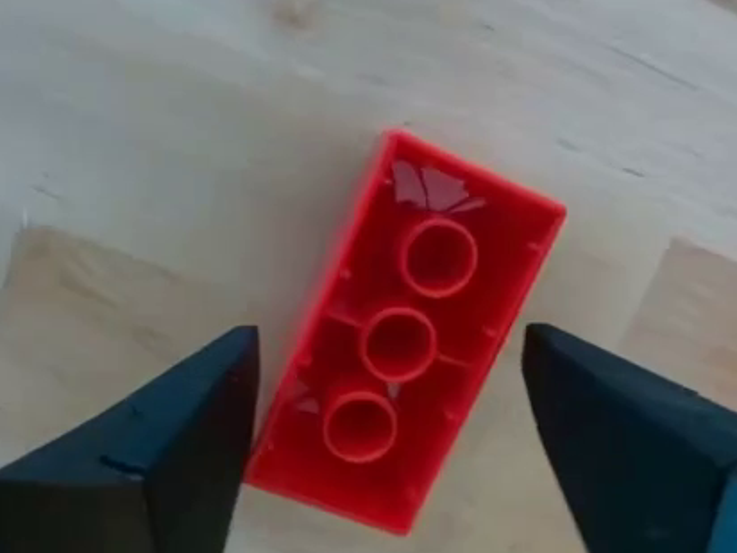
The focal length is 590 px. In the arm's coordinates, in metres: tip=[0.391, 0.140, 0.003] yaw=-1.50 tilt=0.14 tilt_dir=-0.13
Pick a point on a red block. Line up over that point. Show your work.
Red block: at (451, 231)
Where the gripper would land: (407, 356)
Offset right in the image ~ 0.006 m
Offset up in the image ~ 0.026 m
Image right, in the arm's axes = (cos(yaw), sin(yaw)) = (cos(-1.50), sin(-1.50)) = (0.071, -0.997)
Image up, in the arm's axes = (-sin(yaw), cos(yaw)) = (0.997, 0.071)
Move = offset right * image right + offset up * image up = 0.006 * (0.071, -0.997) + 0.026 * (0.997, 0.071) = (0.026, -0.004) m
New position = tip + move = (0.391, 0.140) + (0.026, -0.004) = (0.417, 0.136) m
Length of the move = sqrt(0.026**2 + (-0.004)**2) = 0.026 m
Lined up before the move (within 0.02 m)? 0.026 >= 0.02, so no
